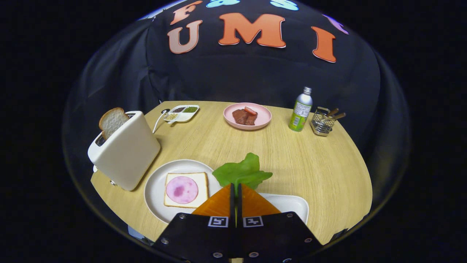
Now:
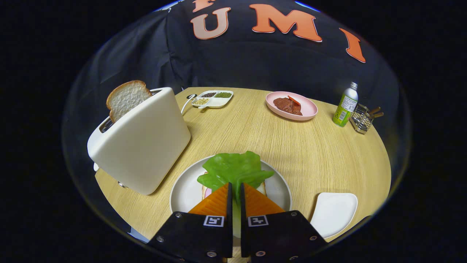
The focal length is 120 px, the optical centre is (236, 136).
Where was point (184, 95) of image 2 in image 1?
[159, 110]
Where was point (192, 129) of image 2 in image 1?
[162, 141]
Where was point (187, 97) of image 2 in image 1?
[161, 112]
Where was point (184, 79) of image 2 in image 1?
[160, 92]
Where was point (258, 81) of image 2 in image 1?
[224, 93]
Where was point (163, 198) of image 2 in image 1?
[141, 193]
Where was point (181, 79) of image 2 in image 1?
[159, 92]
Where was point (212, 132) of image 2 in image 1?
[176, 143]
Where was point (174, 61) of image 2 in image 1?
[152, 75]
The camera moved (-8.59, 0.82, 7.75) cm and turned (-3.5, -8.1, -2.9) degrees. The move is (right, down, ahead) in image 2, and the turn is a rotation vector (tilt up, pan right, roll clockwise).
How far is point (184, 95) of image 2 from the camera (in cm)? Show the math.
Same point in image 1: (159, 110)
Lens distortion: too large to triangulate
Depth by eye ≈ 57.9 cm
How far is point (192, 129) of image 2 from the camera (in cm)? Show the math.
Same point in image 1: (162, 141)
Lens distortion: too large to triangulate
Depth by eye ≈ 34.4 cm
